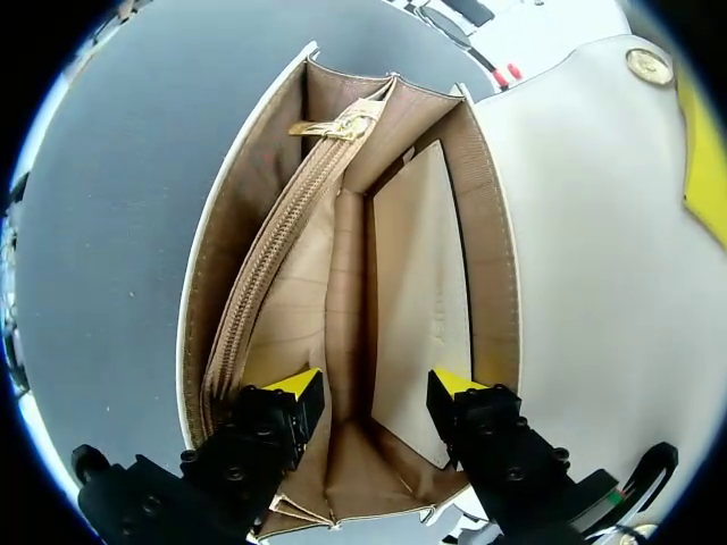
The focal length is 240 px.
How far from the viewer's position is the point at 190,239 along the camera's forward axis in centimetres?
12.2

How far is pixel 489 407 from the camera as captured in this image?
0.223 ft

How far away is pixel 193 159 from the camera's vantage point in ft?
0.38

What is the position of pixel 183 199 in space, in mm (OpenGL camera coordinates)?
(-130, 55, -116)

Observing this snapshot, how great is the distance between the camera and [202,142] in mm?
118

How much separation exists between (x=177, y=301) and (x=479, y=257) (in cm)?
17.9

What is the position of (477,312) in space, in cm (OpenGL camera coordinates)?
(4.6, -1.4, -10.2)

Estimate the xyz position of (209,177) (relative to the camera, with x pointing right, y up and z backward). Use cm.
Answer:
(-11.5, 7.2, -12.5)

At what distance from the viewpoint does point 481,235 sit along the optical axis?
0.10m

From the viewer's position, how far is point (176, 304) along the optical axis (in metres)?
0.12

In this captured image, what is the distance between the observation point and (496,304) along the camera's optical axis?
0.09m

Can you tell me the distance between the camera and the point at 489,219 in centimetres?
9.5

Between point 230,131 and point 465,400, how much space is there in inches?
8.52

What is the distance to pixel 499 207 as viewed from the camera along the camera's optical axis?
0.09 meters
